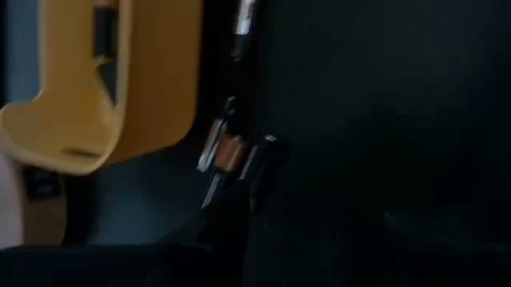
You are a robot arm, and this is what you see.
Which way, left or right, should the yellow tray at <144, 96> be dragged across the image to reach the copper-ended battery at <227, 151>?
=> Right.
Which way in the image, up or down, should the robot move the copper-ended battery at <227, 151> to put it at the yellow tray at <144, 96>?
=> Up.
